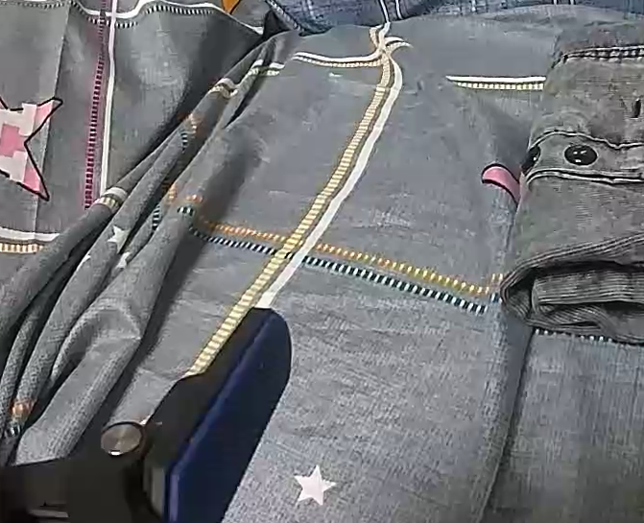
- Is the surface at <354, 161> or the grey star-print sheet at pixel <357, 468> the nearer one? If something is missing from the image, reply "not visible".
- the grey star-print sheet at pixel <357, 468>
